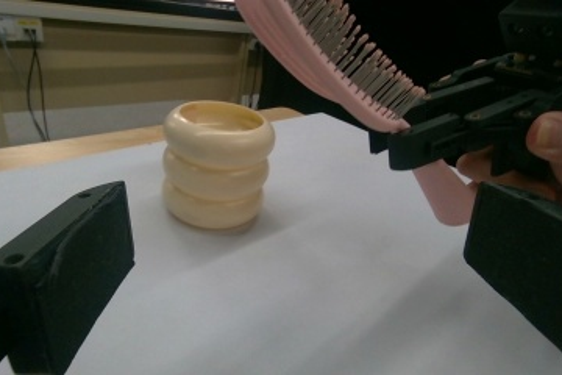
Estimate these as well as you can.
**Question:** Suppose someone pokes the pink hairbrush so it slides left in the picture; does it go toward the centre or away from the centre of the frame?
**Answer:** toward the centre

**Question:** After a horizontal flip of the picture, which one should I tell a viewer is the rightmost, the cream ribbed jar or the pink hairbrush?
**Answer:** the cream ribbed jar

